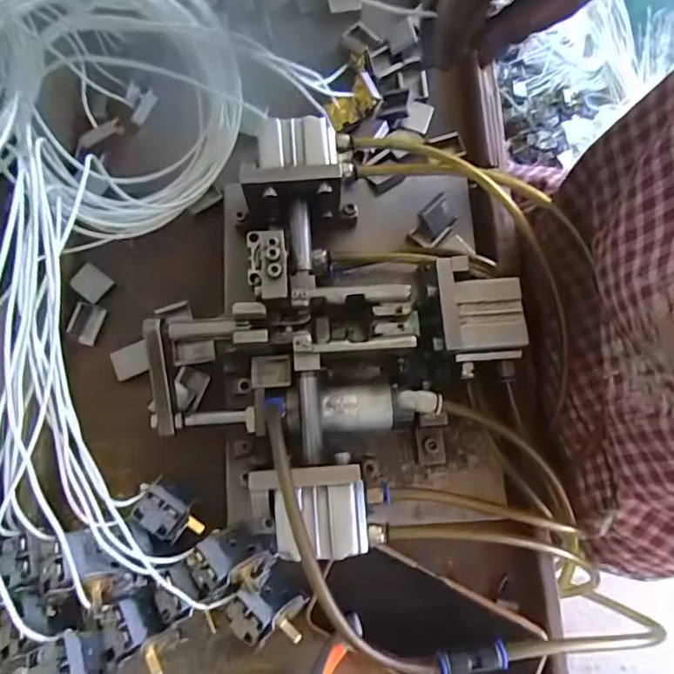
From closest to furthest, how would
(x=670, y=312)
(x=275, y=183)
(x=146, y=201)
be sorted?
(x=670, y=312) < (x=275, y=183) < (x=146, y=201)

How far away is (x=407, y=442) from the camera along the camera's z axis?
1.314 feet

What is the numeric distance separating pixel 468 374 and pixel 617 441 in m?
0.11

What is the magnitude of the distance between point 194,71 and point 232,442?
0.29 m

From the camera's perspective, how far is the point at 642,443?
0.975 ft

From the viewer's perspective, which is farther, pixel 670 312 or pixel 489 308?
pixel 489 308

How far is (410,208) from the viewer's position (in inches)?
18.41

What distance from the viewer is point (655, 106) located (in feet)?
0.94

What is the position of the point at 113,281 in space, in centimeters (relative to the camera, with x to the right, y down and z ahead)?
(-19.3, -4.8, 43.2)

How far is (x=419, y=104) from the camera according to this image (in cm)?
47.5

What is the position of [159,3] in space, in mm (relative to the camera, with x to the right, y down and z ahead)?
(-115, -217, 325)

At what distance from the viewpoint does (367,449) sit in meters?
0.40

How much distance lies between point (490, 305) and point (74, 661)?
0.34m

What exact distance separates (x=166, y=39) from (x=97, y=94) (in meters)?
0.14

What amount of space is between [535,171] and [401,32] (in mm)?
205

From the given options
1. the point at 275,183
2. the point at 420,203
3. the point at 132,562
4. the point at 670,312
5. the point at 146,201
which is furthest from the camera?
the point at 420,203

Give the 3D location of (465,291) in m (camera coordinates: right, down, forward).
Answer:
(0.096, -0.034, 0.372)

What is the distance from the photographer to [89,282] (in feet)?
1.41

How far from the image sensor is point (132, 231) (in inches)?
15.92

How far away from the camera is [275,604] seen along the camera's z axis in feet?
1.16

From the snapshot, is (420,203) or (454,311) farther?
(420,203)
